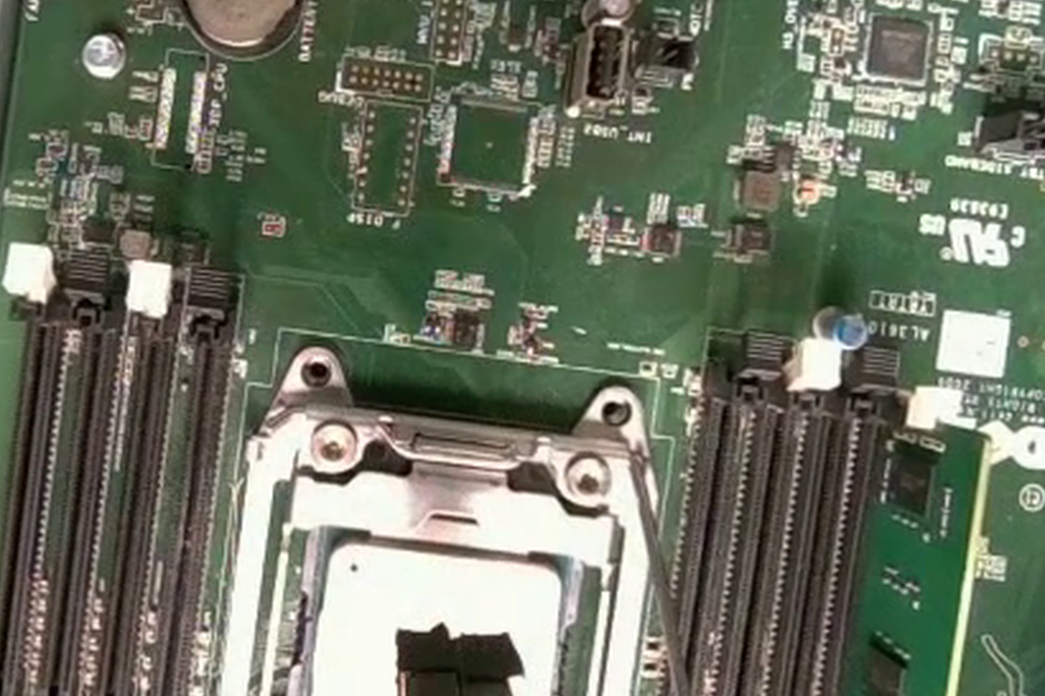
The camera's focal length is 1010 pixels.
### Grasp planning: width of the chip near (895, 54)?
About 12 millimeters across.

